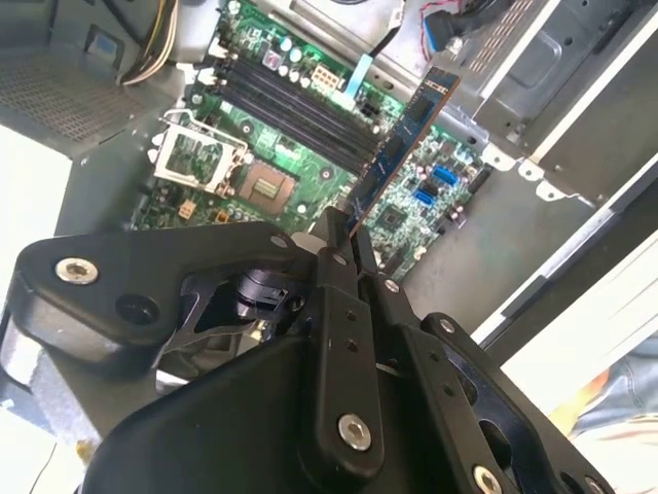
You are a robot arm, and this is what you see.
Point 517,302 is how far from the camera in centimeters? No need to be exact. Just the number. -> 22
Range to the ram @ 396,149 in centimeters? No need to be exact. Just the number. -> 14
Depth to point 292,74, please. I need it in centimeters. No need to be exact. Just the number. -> 29
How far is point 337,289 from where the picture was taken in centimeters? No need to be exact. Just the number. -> 10
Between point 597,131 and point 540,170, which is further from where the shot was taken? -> point 597,131
